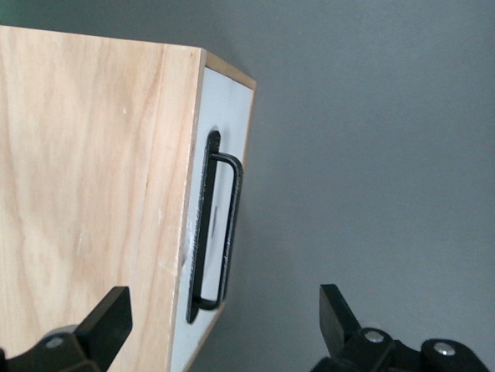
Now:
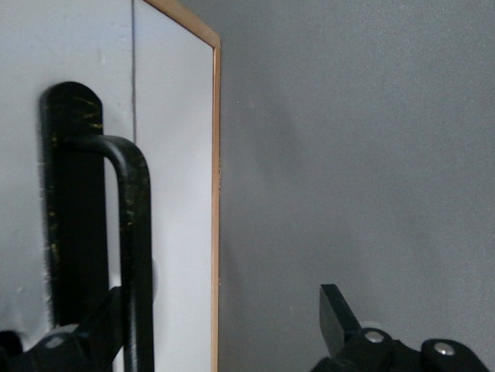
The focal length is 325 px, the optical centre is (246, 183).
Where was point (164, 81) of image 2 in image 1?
[234, 117]
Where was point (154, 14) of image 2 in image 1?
[236, 85]
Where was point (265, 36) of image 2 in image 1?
[284, 87]
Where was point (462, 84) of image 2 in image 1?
[386, 135]
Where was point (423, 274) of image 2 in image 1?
[353, 233]
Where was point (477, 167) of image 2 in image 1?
[387, 179]
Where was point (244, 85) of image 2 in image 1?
[267, 113]
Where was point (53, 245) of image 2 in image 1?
[202, 198]
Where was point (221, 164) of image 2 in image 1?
[246, 159]
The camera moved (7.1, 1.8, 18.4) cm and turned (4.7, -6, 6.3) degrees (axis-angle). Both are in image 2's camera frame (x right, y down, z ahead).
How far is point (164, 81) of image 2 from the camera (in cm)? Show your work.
Match in image 1: (234, 117)
Lens distortion: small
Corrected for the turn = (234, 117) rotated by (-4.7, 6, -6.3) degrees = (262, 144)
Parallax in x = 262 - 164 = 98 px
Pixels from centre = 262 - 246 = 16 px
Depth = (focal length * move right - pixels from centre * move ahead) / parallax = (325 * 7.1 - 16 * 18.4) / 98 = (2307.5 - 294.4) / 98 = 2013.1 / 98 = 20.5 cm
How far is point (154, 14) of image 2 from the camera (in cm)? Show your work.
Match in image 1: (236, 85)
Lens distortion: small
Corrected for the turn = (236, 85) rotated by (-4.7, 6, -6.3) degrees = (261, 113)
Parallax in x = 261 - 154 = 107 px
Pixels from centre = 261 - 246 = 15 px
Depth = (focal length * move right - pixels from centre * move ahead) / parallax = (325 * 7.1 - 15 * 18.4) / 107 = (2307.5 - 276) / 107 = 2031.5 / 107 = 19.0 cm
